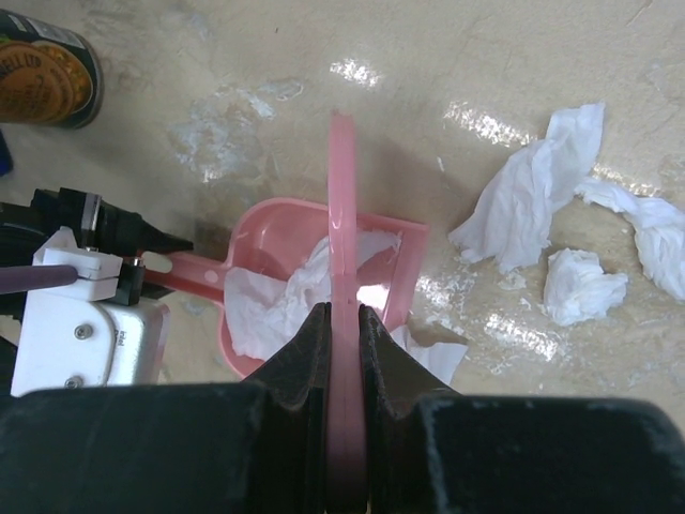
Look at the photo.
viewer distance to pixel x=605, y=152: 9.4 in
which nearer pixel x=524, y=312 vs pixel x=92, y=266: pixel x=92, y=266
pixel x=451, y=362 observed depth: 11.4 in
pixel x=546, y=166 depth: 8.5 in
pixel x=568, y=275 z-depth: 9.3 in
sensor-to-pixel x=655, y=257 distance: 9.2 in
